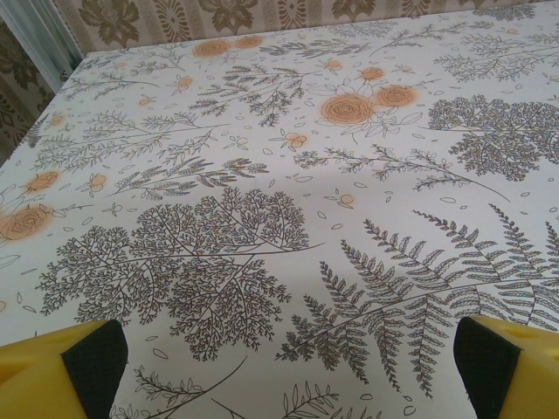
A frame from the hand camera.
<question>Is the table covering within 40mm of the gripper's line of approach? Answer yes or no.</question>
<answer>Yes</answer>
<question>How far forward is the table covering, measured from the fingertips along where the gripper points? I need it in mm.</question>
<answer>121mm</answer>
